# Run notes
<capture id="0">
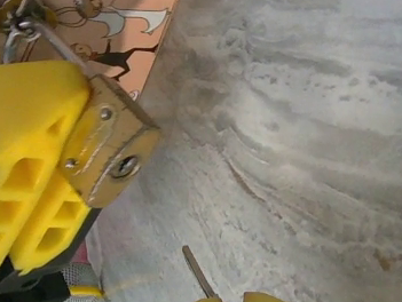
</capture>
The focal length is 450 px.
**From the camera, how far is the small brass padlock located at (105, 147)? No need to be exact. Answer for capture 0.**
11 cm

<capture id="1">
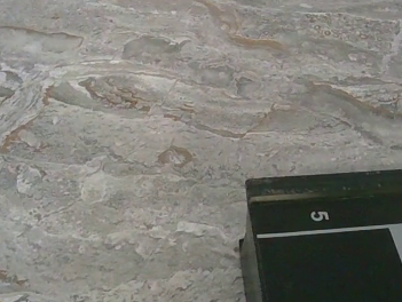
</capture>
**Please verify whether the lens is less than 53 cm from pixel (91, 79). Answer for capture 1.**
yes

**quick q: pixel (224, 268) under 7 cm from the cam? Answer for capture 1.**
no

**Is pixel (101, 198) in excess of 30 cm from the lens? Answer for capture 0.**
no

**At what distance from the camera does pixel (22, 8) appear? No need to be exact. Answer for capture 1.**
27 cm

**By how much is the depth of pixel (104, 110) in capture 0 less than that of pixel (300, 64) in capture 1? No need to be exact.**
12 cm

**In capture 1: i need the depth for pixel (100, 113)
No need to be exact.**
22 cm

